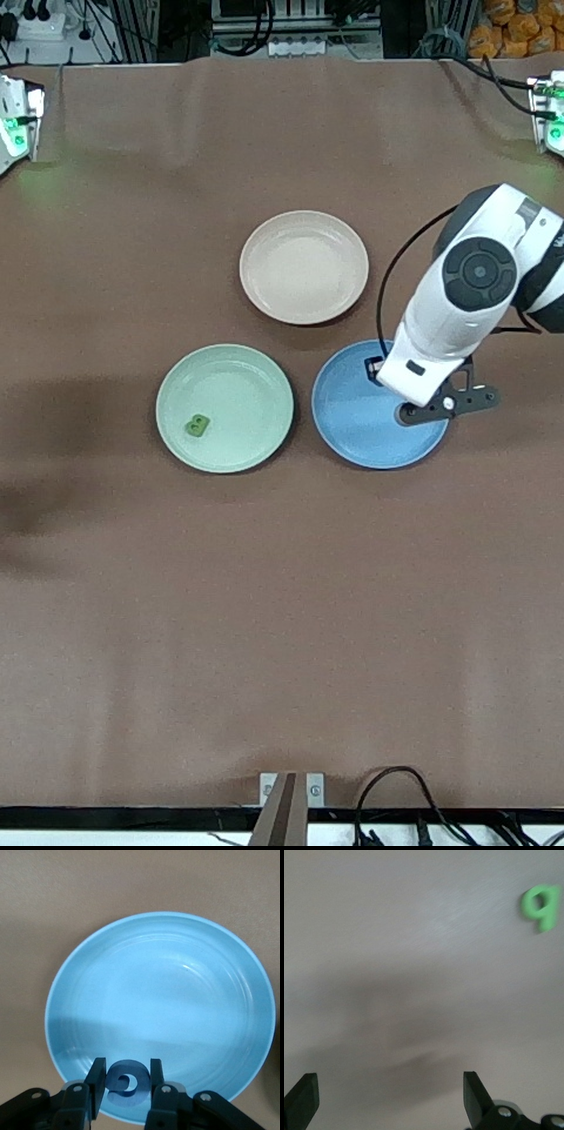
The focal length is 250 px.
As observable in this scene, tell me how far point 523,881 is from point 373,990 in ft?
0.476

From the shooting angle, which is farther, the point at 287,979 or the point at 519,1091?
the point at 519,1091

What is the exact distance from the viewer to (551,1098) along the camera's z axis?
220mm

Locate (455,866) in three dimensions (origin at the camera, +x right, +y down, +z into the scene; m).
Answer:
(0.023, -0.095, 0.189)

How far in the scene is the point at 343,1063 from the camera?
0.207 meters

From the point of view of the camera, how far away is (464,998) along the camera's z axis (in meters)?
0.204

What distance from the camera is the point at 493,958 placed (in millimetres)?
200

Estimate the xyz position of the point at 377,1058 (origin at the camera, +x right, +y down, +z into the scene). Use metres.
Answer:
(-0.040, 0.059, 0.208)

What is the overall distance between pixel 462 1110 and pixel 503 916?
0.548 ft

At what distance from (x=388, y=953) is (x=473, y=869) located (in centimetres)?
9.1

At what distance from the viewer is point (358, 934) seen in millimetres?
192

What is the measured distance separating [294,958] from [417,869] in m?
0.121

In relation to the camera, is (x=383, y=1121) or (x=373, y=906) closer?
(x=373, y=906)

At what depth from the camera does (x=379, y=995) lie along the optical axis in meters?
0.200

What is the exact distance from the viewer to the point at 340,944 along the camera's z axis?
0.633 ft

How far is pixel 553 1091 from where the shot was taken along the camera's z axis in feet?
0.718

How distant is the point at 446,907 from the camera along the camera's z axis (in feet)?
0.632

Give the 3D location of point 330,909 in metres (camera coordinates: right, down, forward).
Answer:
(-0.074, -0.063, 0.189)

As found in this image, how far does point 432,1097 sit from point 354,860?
0.204m

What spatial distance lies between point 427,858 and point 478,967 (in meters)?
0.093

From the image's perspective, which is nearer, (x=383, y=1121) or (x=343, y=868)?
(x=343, y=868)
